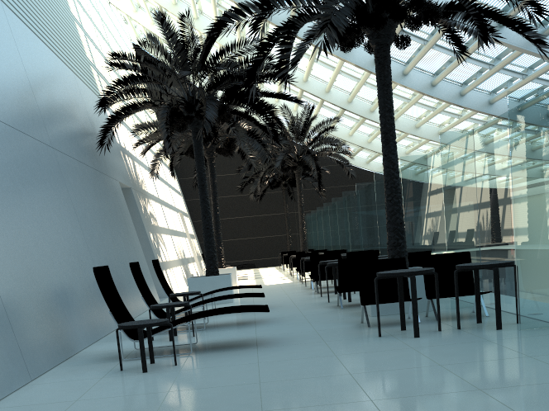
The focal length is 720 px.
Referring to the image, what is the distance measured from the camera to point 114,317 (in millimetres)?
8486

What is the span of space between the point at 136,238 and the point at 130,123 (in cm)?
923

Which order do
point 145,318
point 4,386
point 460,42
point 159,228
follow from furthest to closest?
point 159,228
point 145,318
point 460,42
point 4,386

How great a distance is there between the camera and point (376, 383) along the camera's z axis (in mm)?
5814

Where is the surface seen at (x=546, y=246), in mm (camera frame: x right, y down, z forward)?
(3045, 460, 8115)

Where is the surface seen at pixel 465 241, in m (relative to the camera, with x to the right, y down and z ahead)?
(2.89, 0.55, 10.95)

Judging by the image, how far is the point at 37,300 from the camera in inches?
346

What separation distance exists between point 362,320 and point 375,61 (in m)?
4.10

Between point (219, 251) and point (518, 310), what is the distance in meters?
15.4

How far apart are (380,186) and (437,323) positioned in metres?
7.56

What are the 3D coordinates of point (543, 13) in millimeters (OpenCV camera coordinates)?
(3967, -2776, 11278)

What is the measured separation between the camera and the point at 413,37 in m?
20.5

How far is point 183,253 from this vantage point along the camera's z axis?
30.1 meters

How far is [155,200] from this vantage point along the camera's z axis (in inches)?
1038

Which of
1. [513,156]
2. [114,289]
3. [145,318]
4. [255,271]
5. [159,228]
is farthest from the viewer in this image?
[255,271]

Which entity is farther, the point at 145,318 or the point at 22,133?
the point at 145,318

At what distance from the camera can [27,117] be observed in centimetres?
1172

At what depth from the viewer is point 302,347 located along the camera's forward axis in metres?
8.31

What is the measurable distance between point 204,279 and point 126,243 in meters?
2.01

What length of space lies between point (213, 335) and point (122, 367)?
2.47m

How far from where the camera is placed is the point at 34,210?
10133 mm

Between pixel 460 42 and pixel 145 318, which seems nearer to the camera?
pixel 460 42

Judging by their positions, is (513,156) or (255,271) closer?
(513,156)
